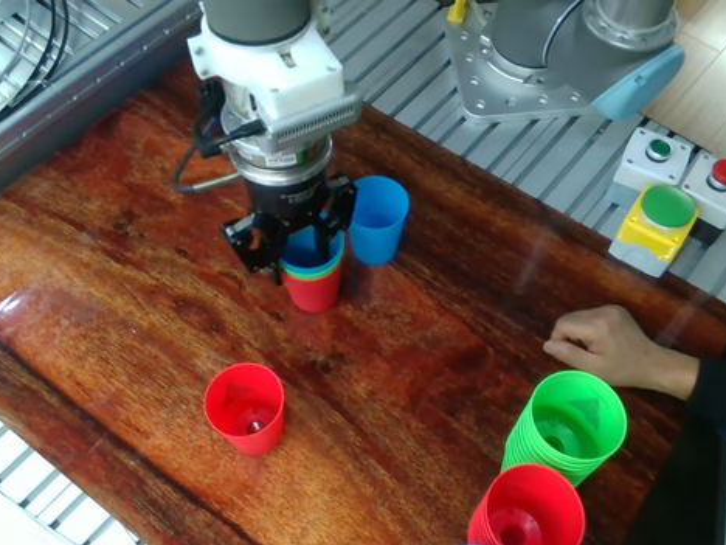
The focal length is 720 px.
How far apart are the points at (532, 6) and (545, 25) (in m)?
0.03
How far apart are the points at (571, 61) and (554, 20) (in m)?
0.06
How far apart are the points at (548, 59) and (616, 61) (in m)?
0.11
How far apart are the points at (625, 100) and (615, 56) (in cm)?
5.5
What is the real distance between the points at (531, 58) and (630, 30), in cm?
18.3
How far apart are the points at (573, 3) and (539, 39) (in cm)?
5.8
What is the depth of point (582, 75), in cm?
89.0
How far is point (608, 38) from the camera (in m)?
0.83
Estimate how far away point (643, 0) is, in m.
0.78
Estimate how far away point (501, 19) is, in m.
0.96
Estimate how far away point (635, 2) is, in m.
0.78
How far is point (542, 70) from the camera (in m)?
1.00
